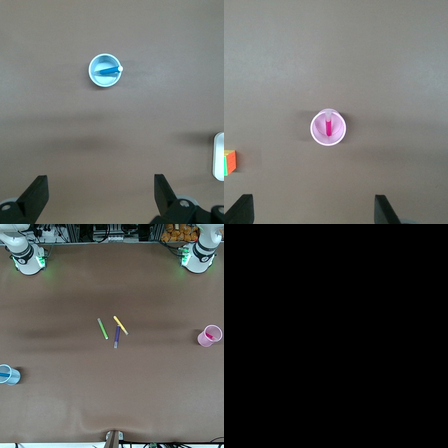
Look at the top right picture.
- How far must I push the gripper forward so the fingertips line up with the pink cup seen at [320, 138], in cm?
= 40.6
